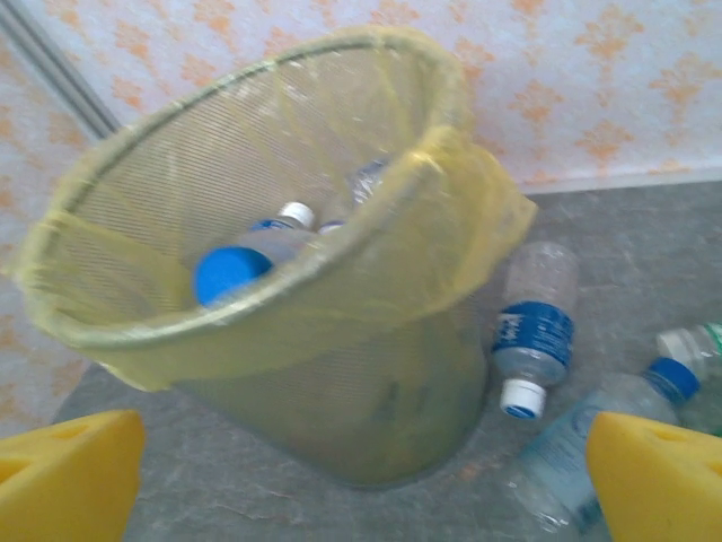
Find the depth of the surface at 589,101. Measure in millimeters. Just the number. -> 490
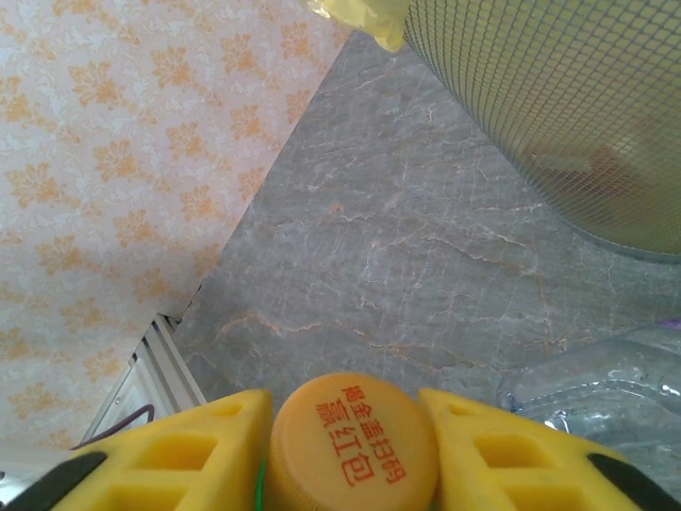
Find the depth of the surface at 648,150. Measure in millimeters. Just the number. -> 154
